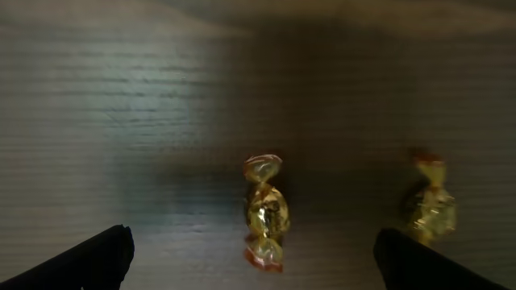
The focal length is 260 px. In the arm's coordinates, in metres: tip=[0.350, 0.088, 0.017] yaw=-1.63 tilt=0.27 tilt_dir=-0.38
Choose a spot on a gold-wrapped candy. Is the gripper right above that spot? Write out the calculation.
Gold-wrapped candy: pixel (264, 213)
Where the gripper would land: (254, 207)
Offset right in the image ≈ 0.005 m
Offset up in the image ≈ -0.003 m
Image right, in the arm's axes = (cos(yaw), sin(yaw)) = (cos(-1.63), sin(-1.63)) = (-0.059, -0.998)
Image up, in the arm's axes = (-sin(yaw), cos(yaw)) = (0.998, -0.059)
Move = offset right · image right + offset up · image up = 0.005 · (-0.059, -0.998) + (-0.003) · (0.998, -0.059) = (-0.003, -0.005) m
Goal = tip + move = (0.350, 0.088) + (-0.003, -0.005) = (0.347, 0.083) m
Distance to move = √((-0.003)² + (-0.005)²) = 0.006 m
Lined up (within 0.02 m)? 0.006 < 0.02, so yes
